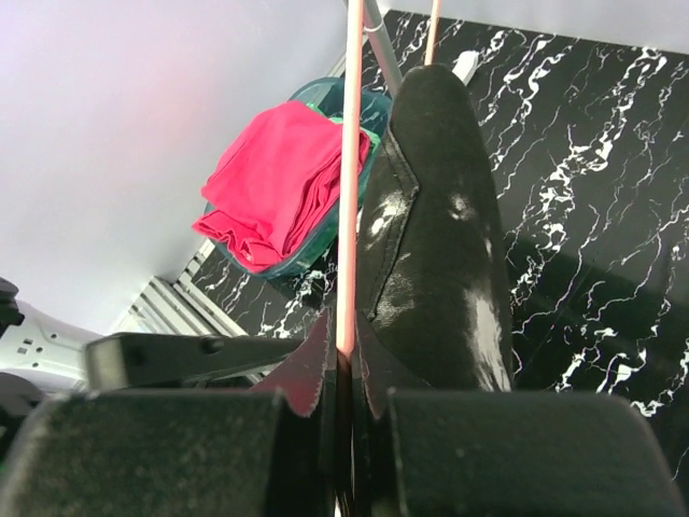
the trousers at (431,215) z-depth:
0.207 m.
the point at (450,201) vs the point at (273,471) depth delta:
0.178 m.
the point at (225,163)/the point at (465,352) farther from lens:
The point at (225,163).
distance camera to the point at (252,333):
0.719 m.
nearer to lens (the point at (657,86) / the point at (194,66)):
The point at (657,86).
